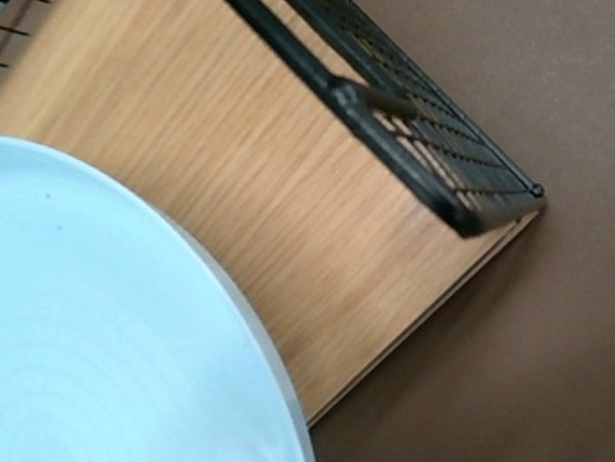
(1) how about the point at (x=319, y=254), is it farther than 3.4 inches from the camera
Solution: Yes
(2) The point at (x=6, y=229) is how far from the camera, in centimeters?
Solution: Roughly 19.7 centimeters
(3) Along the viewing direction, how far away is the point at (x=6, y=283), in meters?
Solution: Roughly 0.201 meters
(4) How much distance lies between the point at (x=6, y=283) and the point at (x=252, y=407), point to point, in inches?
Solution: Roughly 3.2 inches
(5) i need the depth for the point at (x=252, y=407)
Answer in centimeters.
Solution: Roughly 17.1 centimeters
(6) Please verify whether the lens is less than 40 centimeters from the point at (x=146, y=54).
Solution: Yes
